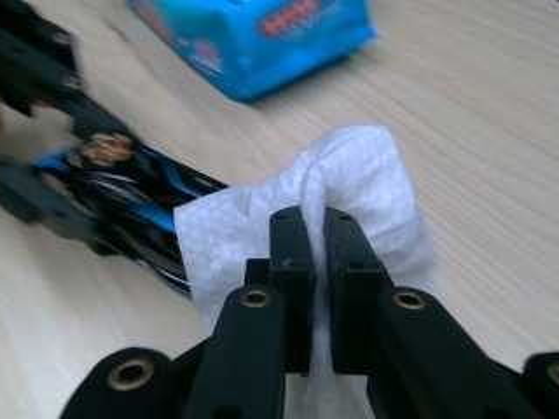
Looking through the camera, the point at (463, 81) is about 0.28 meters away.
Looking at the point at (149, 220) and the point at (292, 196), the camera sits closer to the point at (292, 196).
The picture puts the point at (11, 166) at a depth of 0.14 meters.
